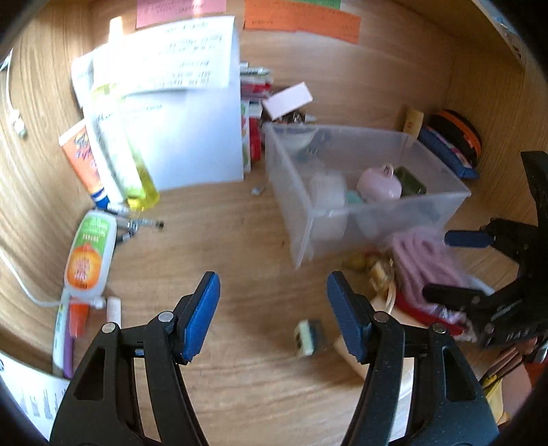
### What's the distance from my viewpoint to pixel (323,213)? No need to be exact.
15 centimetres, roughly.

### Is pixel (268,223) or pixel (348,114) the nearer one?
The nearer one is pixel (268,223).

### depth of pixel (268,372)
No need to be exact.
14 centimetres, roughly.

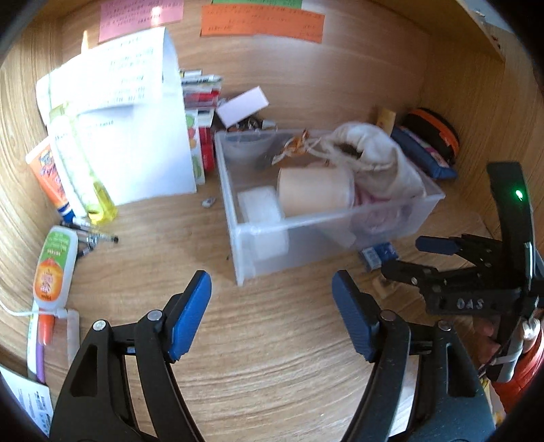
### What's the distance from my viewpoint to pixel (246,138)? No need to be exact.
25 centimetres, roughly.

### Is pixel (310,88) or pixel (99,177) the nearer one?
The nearer one is pixel (99,177).

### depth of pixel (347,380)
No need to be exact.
13 centimetres, roughly.

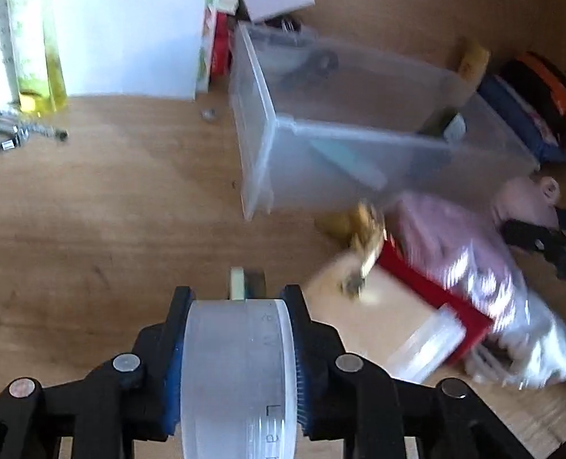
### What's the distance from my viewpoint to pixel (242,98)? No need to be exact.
26 centimetres, roughly.

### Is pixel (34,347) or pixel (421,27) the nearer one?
The nearer one is pixel (34,347).

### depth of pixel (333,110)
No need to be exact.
35 centimetres, roughly.

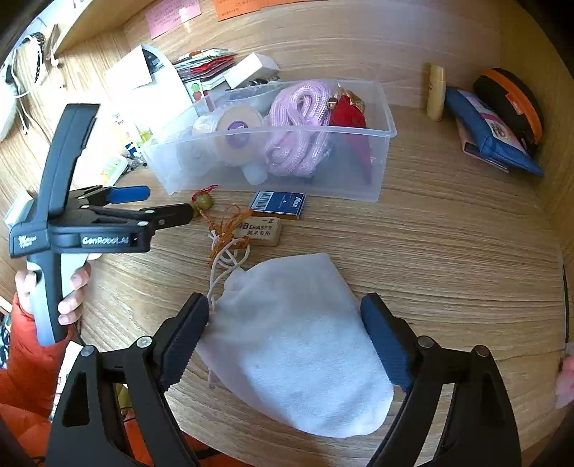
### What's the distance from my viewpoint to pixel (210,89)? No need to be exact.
29 centimetres, roughly.

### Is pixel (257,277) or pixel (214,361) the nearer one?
The nearer one is pixel (214,361).

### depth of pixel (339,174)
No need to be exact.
17 centimetres, roughly.

